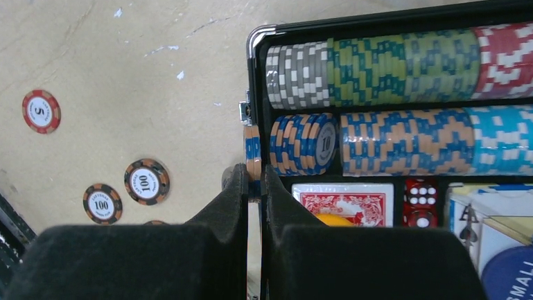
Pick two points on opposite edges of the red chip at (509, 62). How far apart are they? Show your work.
Actual size: about 3.7 cm
Opposite edges: (509, 24), (509, 98)
Size in pixels = 98 - 24 = 74 px
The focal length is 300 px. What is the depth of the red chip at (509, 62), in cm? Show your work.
Depth = focal length * actual size / size in pixels = 300 * 3.7 / 74 = 15.0 cm
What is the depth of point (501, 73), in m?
0.148
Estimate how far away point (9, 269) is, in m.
0.314
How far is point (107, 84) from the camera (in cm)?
25.1
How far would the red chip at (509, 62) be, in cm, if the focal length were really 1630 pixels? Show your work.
Depth = focal length * actual size / size in pixels = 1630 * 3.7 / 74 = 81.5 cm
